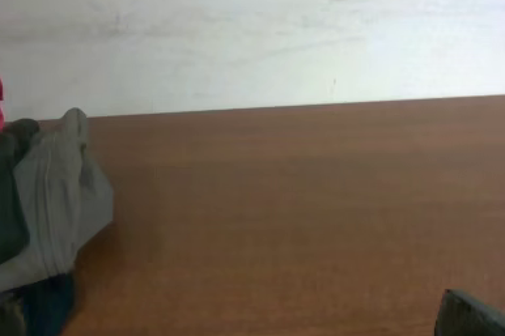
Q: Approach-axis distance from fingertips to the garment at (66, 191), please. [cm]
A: Approximately 20.6 centimeters.
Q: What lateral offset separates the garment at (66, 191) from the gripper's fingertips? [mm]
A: Left by 127 millimeters.
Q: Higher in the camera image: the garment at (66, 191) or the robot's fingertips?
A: The garment at (66, 191).
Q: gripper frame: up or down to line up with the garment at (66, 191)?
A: Down.
